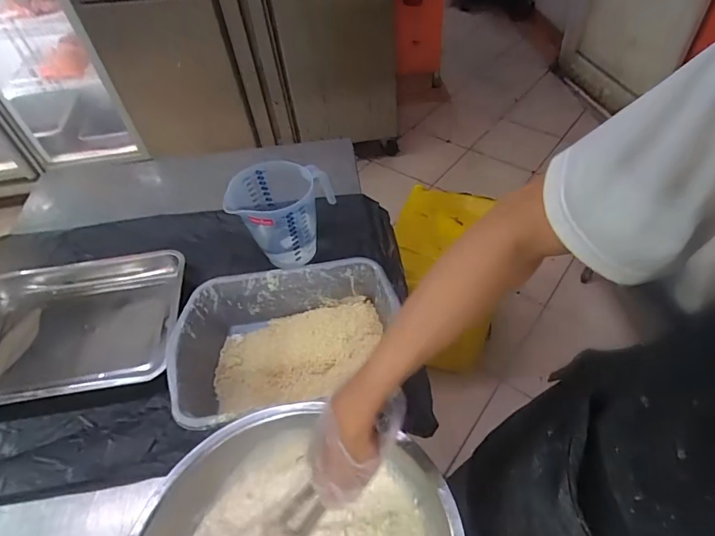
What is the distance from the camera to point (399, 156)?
2678 mm

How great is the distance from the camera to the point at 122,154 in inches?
100.30

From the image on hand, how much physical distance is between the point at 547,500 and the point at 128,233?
966 millimetres

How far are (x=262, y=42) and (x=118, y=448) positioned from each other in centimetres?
201.1

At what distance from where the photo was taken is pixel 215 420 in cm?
62.3

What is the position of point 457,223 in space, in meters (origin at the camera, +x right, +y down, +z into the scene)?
(0.322, -0.142, 1.393)

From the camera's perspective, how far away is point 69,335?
93.9cm

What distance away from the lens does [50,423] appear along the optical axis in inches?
30.46

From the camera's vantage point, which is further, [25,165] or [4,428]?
[25,165]

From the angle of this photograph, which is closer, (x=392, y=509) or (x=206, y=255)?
(x=392, y=509)

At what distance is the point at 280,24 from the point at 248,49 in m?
0.274

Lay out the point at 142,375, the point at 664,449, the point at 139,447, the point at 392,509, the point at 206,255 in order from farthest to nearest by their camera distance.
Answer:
the point at 206,255, the point at 142,375, the point at 139,447, the point at 392,509, the point at 664,449

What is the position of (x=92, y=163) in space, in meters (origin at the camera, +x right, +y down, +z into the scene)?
(-1.381, -0.554, 2.508)

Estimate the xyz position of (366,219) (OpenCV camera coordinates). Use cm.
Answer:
(2.3, -11.1, 101.4)

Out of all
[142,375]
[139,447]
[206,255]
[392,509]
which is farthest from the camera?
[206,255]

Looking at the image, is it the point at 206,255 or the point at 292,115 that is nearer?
the point at 206,255

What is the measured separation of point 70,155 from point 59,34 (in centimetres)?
57.7

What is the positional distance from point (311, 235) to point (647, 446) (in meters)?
0.746

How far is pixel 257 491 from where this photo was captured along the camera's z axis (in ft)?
2.105

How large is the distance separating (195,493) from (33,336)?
0.531m

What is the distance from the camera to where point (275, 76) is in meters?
2.298

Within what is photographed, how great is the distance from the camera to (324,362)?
75.3 centimetres

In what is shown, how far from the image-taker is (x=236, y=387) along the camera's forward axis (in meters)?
0.771
